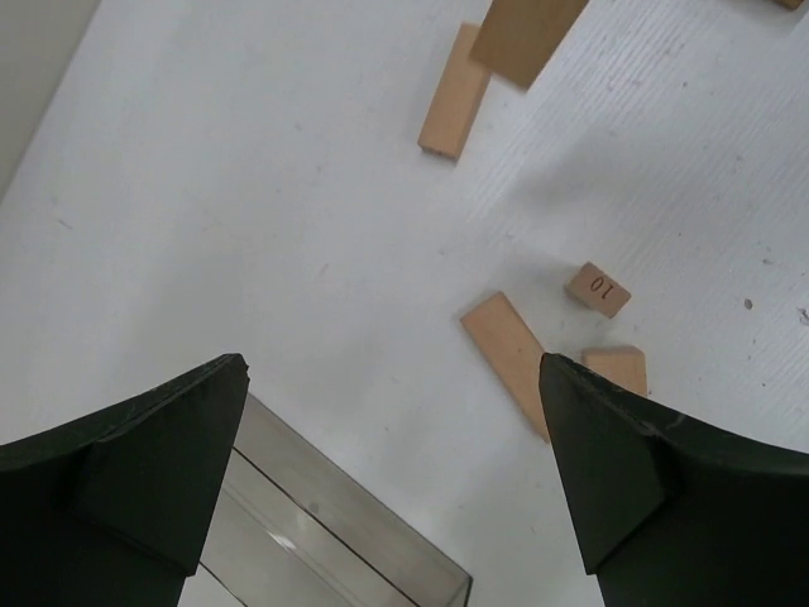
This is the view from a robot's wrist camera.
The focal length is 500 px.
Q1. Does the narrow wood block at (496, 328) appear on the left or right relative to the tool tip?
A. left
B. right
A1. B.

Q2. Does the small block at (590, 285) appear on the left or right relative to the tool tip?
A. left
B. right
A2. B.

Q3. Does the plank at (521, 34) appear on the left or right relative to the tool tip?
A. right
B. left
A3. A.

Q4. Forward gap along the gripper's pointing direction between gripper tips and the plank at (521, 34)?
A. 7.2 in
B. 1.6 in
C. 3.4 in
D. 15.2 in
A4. C.

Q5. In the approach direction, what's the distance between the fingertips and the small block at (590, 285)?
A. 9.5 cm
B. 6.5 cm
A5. B.

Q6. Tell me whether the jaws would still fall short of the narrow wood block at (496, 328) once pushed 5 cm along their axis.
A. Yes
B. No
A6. A.

